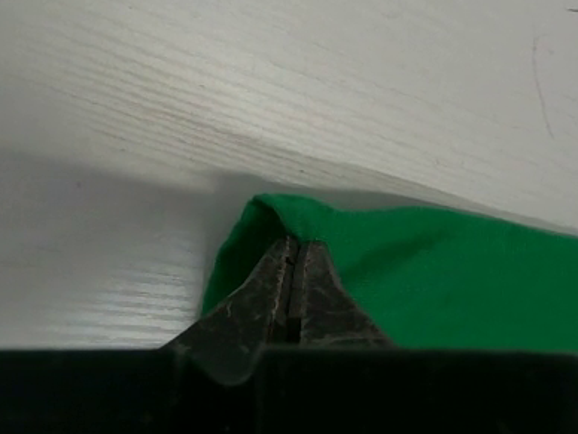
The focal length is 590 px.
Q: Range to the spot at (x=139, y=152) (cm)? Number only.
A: 15.7
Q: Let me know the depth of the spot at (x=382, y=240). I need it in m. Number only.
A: 0.197
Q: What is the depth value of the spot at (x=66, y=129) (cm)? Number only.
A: 14.8
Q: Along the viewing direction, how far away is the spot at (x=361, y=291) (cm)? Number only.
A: 19.9
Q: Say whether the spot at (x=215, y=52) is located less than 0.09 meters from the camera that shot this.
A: No.
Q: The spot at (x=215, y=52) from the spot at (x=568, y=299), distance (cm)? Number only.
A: 18.6
